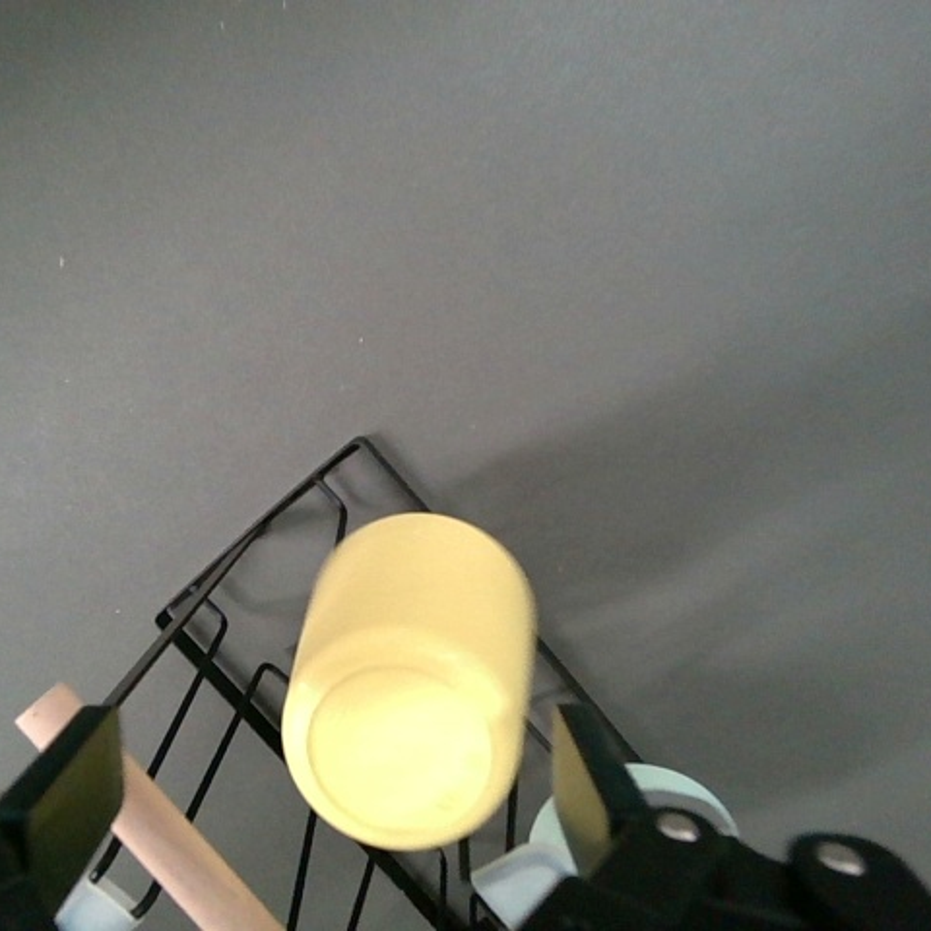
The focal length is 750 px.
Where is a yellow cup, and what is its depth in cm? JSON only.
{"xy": [402, 728], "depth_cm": 18.9}
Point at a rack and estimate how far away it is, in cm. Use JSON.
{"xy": [355, 485], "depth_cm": 33.6}
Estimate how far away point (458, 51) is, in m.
0.293
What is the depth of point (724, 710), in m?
0.339
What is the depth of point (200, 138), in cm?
31.1
